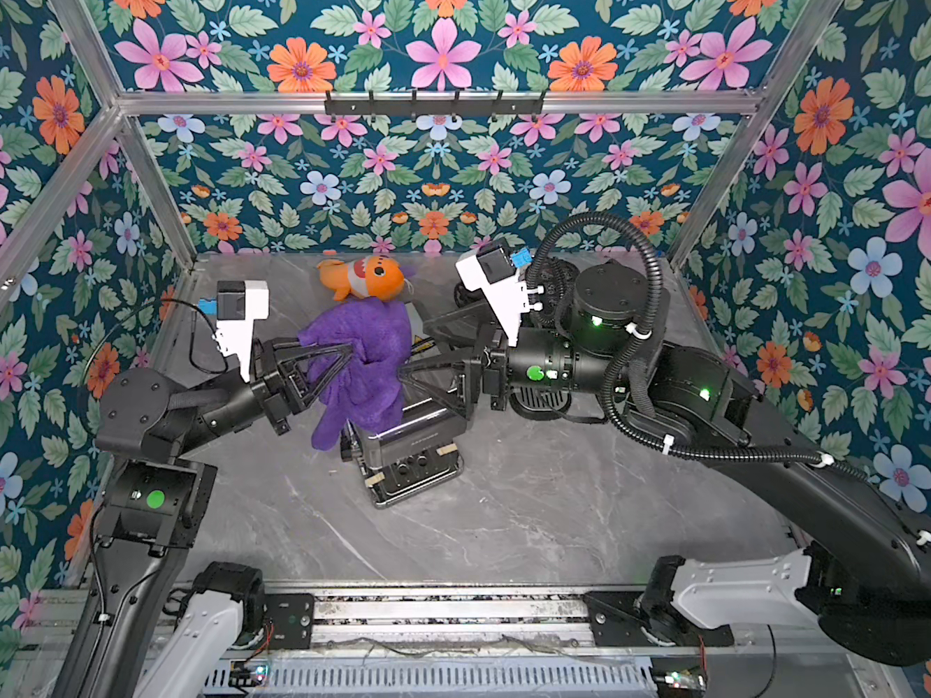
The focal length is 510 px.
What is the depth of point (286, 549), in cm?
82.5
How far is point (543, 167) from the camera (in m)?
1.082
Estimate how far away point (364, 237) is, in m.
1.224
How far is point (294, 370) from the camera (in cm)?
49.9
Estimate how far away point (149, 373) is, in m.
0.428
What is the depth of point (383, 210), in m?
1.167
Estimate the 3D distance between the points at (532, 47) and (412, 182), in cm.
35.0
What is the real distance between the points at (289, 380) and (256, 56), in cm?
66.0
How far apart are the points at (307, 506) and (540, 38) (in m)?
0.889
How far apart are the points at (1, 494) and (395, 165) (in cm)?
86.1
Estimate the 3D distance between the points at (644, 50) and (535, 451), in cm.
73.3
